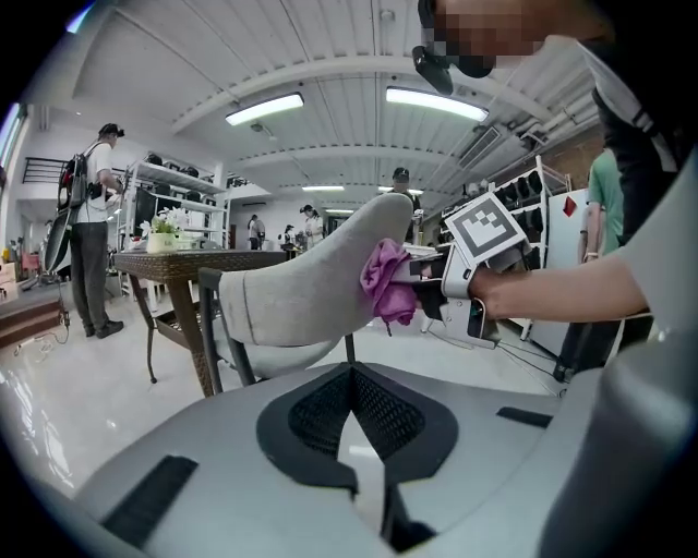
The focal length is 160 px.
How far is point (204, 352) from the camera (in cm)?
43.6
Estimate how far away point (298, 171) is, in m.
4.040
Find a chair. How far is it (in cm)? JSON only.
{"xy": [310, 293], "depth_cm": 22.9}
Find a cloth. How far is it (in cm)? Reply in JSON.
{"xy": [387, 284], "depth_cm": 26.0}
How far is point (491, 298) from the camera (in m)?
0.144
